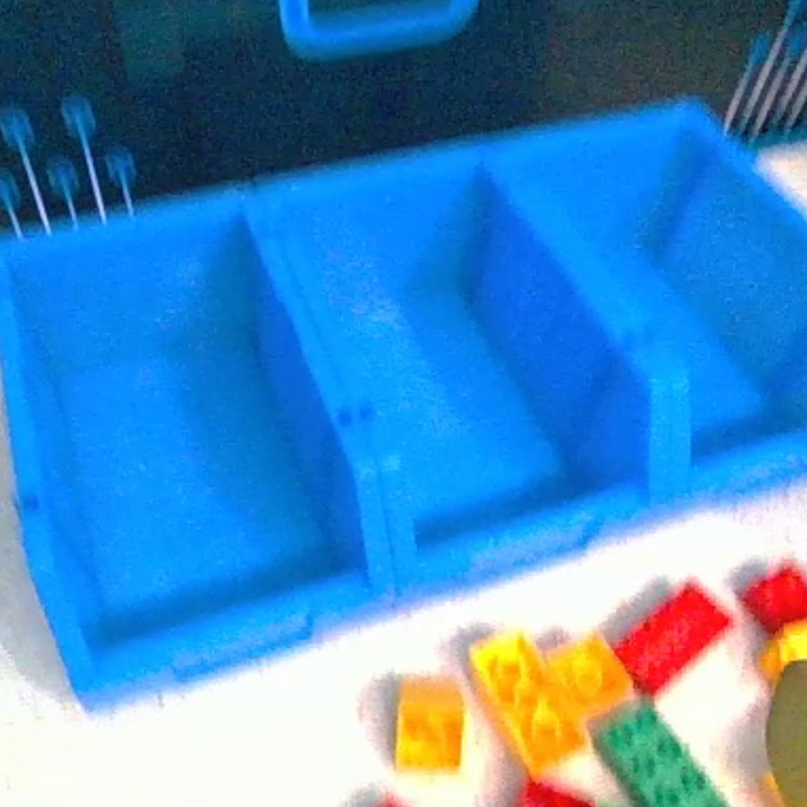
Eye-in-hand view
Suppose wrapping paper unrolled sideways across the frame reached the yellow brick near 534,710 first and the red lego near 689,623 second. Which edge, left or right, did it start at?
Left
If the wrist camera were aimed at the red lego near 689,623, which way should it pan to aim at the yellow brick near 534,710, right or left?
Left
